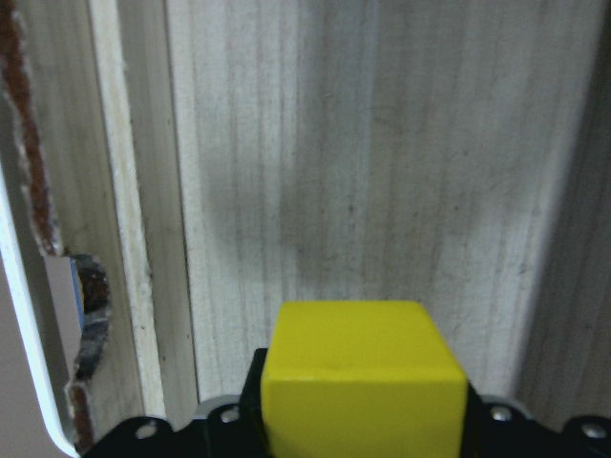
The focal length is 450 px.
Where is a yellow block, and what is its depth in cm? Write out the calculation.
Position in the image: (364, 381)
Endpoints: (262, 379), (466, 379)
Apparent span = 466 - 262 = 204 px
Actual span ≈ 4.8 cm
Distance = focal length · actual span / apparent span = 450 · 4.8 / 204 = 10.6 cm
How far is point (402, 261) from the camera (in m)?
0.19
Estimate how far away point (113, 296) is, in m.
0.15
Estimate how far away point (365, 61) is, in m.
0.16
